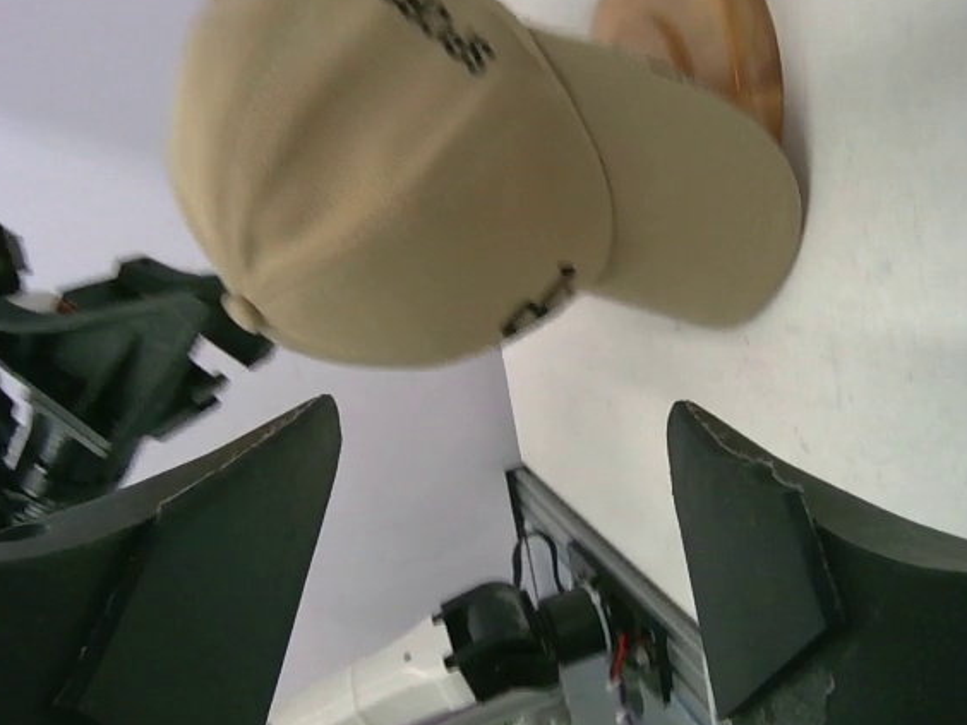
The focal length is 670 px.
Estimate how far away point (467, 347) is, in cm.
27.1
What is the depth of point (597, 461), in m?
0.58
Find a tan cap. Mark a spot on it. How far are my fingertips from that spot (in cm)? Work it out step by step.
Where the fingertips would meet: at (501, 415), depth ≈ 14.9 cm
Tan cap: at (410, 168), depth ≈ 22.3 cm
Ahead = object depth - fingertip depth = 22.3 - 14.9 = 7.4 cm
Right of the fingertips ≈ -3.4 cm
Down from the fingertips ≈ -7.4 cm
Distance = √(ahead² + right² + down²) = √(7.4² + (-3.4)² + (-7.4)²) = 11.0 cm
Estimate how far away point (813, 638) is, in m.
0.07
